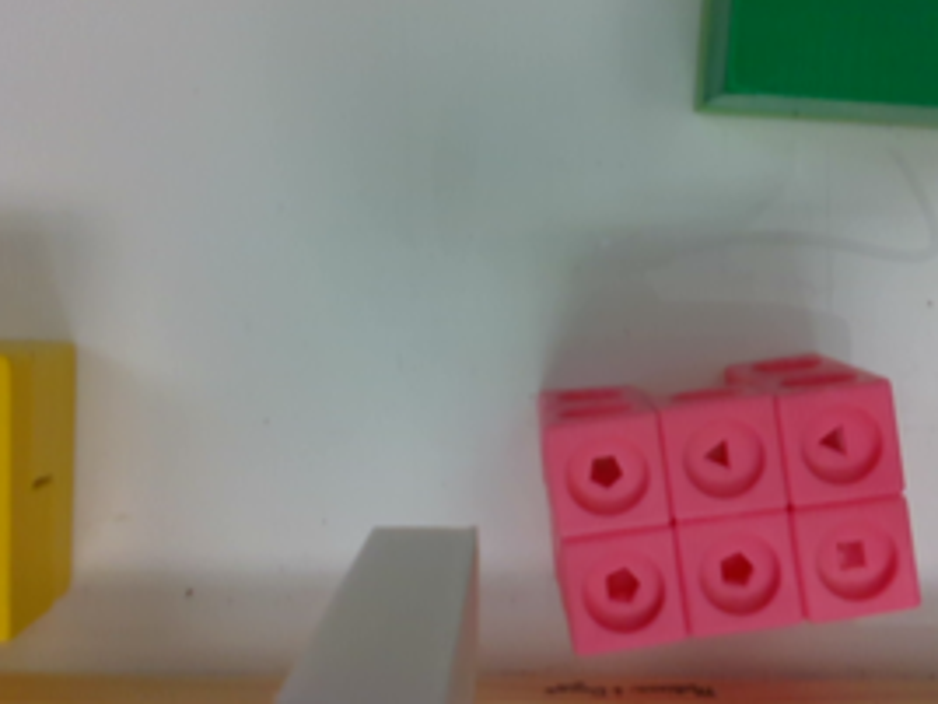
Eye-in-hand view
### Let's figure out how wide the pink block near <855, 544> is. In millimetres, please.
17 millimetres

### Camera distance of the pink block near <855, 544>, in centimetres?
16.4 centimetres

